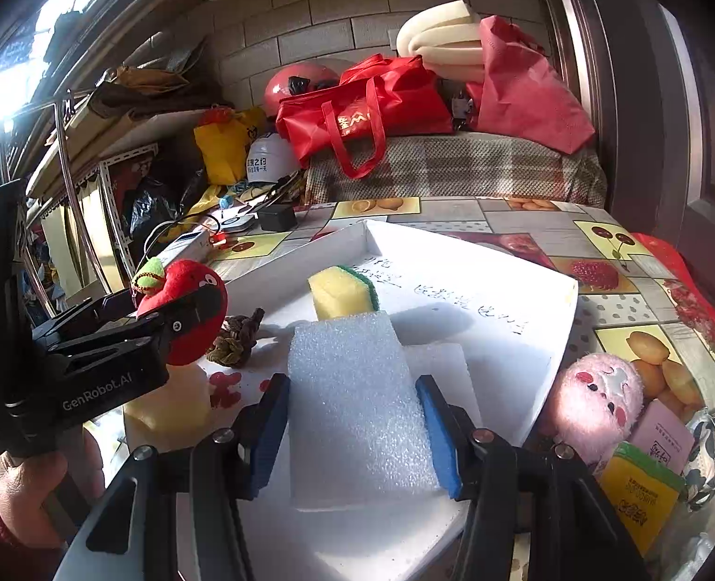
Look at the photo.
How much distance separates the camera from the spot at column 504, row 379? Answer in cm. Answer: Around 17cm
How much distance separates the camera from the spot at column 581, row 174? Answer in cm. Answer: Around 46cm
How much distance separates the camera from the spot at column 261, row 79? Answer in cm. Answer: Around 83cm
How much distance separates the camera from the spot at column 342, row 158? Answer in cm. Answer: Around 61cm
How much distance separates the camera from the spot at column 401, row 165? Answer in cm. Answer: Around 62cm
